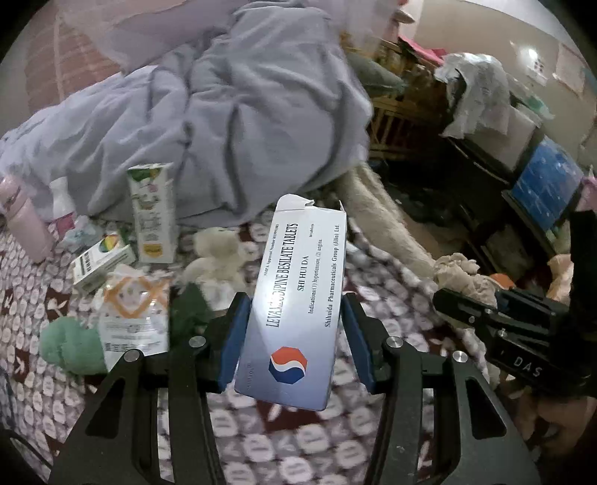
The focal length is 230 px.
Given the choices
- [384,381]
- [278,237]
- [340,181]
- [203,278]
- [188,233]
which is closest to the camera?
[384,381]

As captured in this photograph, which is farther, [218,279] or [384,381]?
[218,279]

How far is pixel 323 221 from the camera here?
135mm

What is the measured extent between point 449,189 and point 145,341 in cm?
163.2

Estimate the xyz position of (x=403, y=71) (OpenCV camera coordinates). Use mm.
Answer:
(514, -814, 770)

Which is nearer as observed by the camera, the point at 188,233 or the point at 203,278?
the point at 203,278

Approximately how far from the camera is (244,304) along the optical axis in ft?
0.354

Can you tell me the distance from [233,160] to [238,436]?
295mm

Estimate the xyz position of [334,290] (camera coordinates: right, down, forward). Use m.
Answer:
(0.020, 0.024, 0.115)

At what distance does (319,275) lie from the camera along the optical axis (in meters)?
0.119

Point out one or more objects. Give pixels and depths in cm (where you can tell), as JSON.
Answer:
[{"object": "patterned bed cover", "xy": [377, 276], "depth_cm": 26.9}, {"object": "orange-patterned wrapper", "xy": [133, 317], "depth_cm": 17.8}, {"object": "green cloth", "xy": [67, 347]}, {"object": "green milk carton", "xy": [151, 213], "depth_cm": 21.8}]

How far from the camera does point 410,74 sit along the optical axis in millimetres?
790

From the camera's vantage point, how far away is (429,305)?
22.6 centimetres

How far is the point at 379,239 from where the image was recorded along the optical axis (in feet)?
0.919

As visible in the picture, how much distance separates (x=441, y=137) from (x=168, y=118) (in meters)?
1.170

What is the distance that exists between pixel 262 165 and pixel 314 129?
79 mm

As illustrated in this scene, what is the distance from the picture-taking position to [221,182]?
0.881 feet

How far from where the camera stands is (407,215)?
114.1cm
